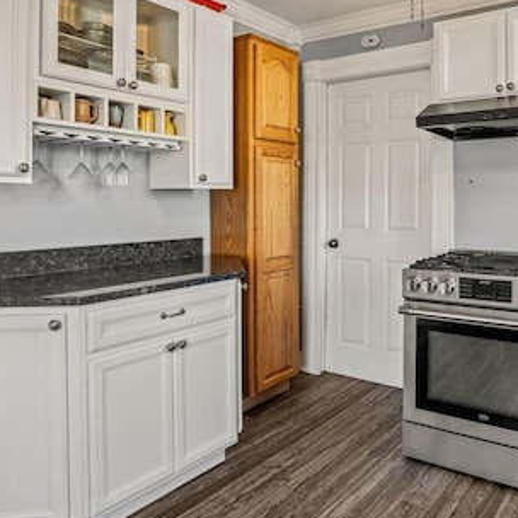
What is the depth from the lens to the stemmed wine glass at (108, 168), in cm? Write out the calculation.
Edge pixels: (108, 148), (108, 187)
Actual span parallel to the image plane ~ 19.2 cm
Span in pixels = 187 - 148 = 39 px
Focal length ~ 540 px
Distance = focal length * actual span / span in pixels = 540 * 19.2 / 39 = 265.8 cm
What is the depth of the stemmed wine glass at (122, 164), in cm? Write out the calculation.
Edge pixels: (121, 147), (121, 186)
Actual span parallel to the image plane ~ 18.8 cm
Span in pixels = 186 - 147 = 39 px
Distance = focal length * actual span / span in pixels = 540 * 18.8 / 39 = 260.3 cm
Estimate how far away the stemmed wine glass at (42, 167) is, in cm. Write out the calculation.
Edge pixels: (34, 140), (59, 187)
Actual span parallel to the image plane ~ 24.5 cm
Span in pixels = sqrt((59 - 34)**2 + (187 - 140)**2) = 53 px
Distance = focal length * actual span / span in pixels = 540 * 24.5 / 53 = 249.6 cm
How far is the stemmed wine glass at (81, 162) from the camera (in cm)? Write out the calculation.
Edge pixels: (80, 143), (79, 176)
Actual span parallel to the image plane ~ 16.0 cm
Span in pixels = sqrt((80 - 79)**2 + (176 - 143)**2) = 33 px
Distance = focal length * actual span / span in pixels = 540 * 16.0 / 33 = 261.8 cm
